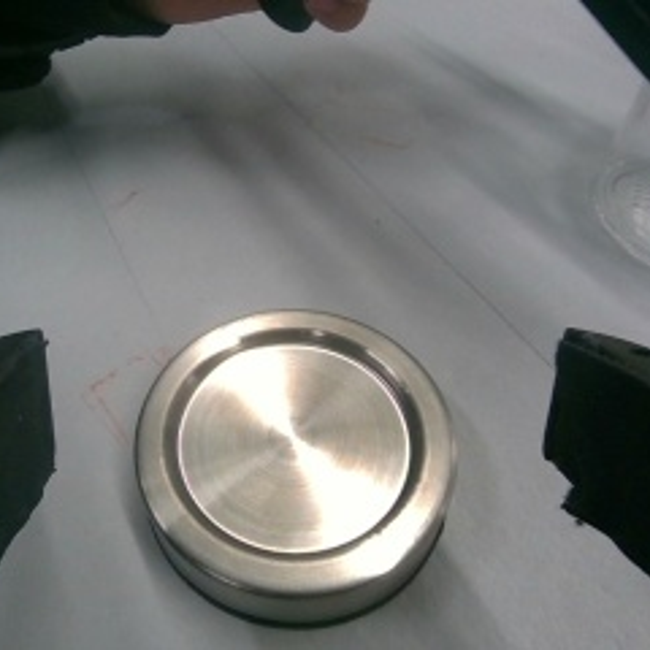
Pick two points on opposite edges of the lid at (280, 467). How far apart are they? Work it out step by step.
True span ~ 6.8 cm
Edges: (139, 467), (453, 467)
Apparent span = 453 - 139 = 314 px
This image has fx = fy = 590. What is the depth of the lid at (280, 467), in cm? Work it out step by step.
Depth = focal length * true span / apparent span = 590 * 6.8 / 314 = 12.8 cm
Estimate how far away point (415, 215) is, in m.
0.203
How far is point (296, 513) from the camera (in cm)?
12.2
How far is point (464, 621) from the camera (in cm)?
12.3
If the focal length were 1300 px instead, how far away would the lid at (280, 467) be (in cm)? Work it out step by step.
Depth = focal length * true span / apparent span = 1300 * 6.8 / 314 = 28.2 cm
